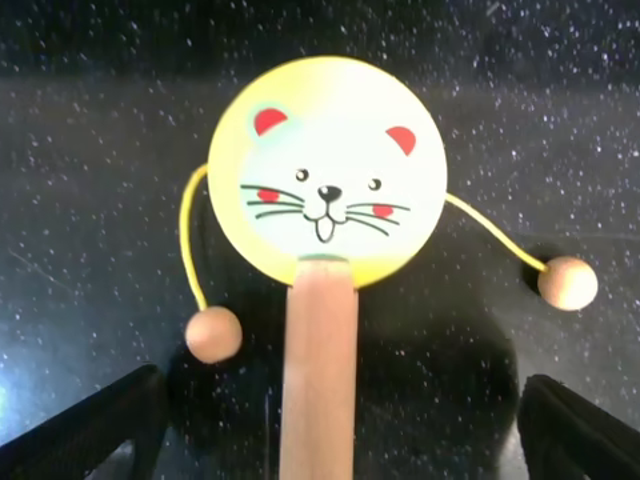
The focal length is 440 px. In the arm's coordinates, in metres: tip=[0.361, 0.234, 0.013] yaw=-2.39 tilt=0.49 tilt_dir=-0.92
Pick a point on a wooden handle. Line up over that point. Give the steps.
Wooden handle: at (322, 374)
Where the gripper would land: (345, 378)
Error right in the picture ≈ -0.005 m
Error up in the picture ≈ 0.005 m
Picture right, in the arm's axes = (cos(yaw), sin(yaw)) = (cos(-2.39), sin(-2.39)) = (-0.731, -0.683)
Picture up, in the arm's axes = (-sin(yaw), cos(yaw)) = (0.683, -0.731)
Move = error right × picture right + error up × picture up = -0.005 × (-0.731, -0.683) + 0.005 × (0.683, -0.731) = (0.007, 0.000) m
Target = tip + move = (0.361, 0.234) + (0.007, 0.000) = (0.368, 0.234) m
Distance to move = √(0.007² + 0.000²) = 0.007 m
Lined up to begin with (within 0.02 m)? 0.007 < 0.02, so yes
